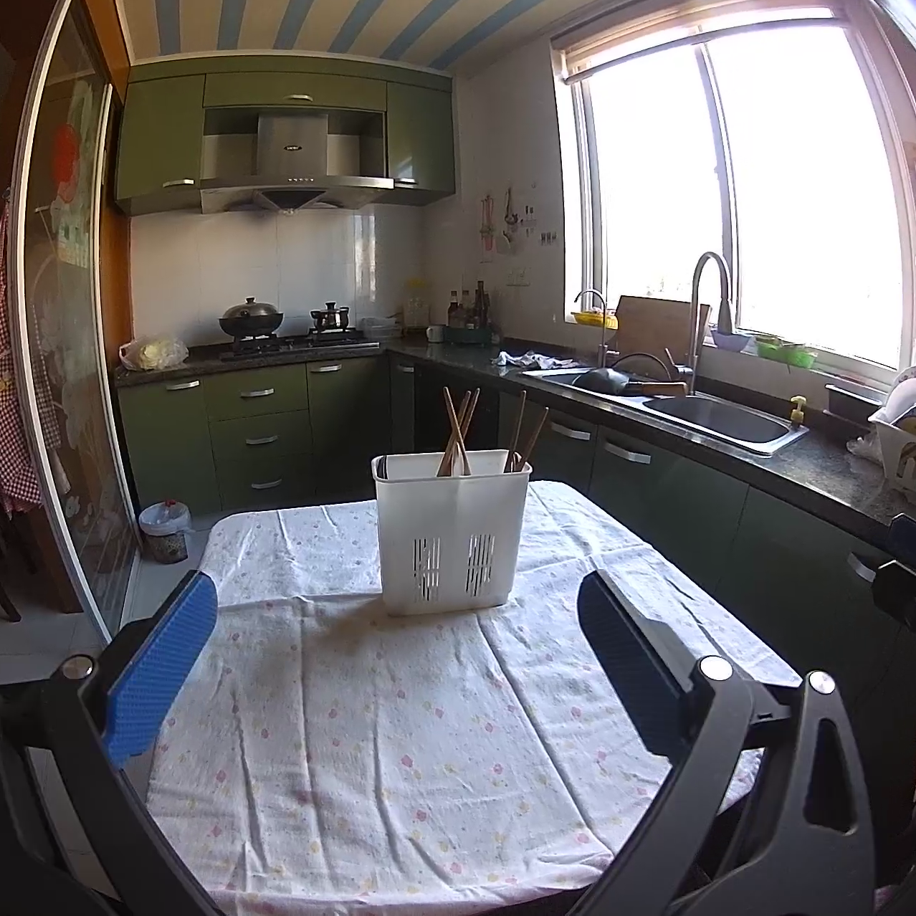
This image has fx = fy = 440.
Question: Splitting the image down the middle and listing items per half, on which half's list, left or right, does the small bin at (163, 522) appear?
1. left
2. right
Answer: 1. left

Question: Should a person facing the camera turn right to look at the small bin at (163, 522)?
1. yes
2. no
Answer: 1. yes

